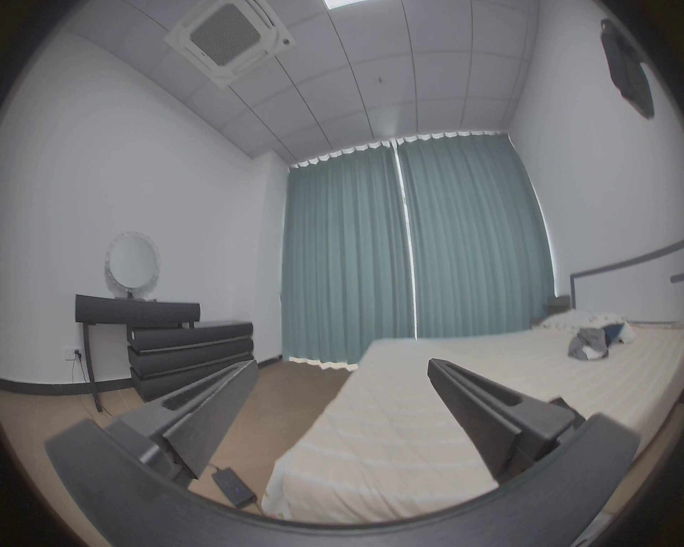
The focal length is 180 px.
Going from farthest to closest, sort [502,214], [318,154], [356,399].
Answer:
[318,154], [502,214], [356,399]

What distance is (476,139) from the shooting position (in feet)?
5.727

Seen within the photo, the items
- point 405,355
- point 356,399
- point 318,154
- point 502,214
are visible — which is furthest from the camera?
point 318,154

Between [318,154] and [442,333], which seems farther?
[318,154]

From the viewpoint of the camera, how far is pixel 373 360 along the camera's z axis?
0.992 metres

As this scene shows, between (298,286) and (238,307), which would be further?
(298,286)

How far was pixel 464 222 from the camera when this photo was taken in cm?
174.0

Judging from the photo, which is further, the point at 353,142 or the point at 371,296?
the point at 353,142

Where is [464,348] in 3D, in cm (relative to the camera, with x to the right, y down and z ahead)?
(82.2, 50.3, 104.5)

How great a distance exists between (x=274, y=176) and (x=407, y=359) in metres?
2.682

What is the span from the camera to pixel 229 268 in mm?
2037

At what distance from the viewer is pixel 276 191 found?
2398 mm

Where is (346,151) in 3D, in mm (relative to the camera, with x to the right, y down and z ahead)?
(66, -1757, 2372)

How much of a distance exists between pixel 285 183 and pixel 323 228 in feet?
3.499

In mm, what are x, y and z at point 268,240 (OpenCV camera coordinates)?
(-930, -423, 2238)

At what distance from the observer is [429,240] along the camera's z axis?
185.1 cm

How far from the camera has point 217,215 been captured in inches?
73.37

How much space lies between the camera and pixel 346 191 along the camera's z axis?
2.290 meters

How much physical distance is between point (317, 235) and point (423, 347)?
1.750m

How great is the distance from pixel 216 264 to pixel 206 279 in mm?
226

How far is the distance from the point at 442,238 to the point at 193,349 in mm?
2601

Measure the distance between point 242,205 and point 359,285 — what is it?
6.218 feet

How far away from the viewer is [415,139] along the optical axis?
204.1 centimetres
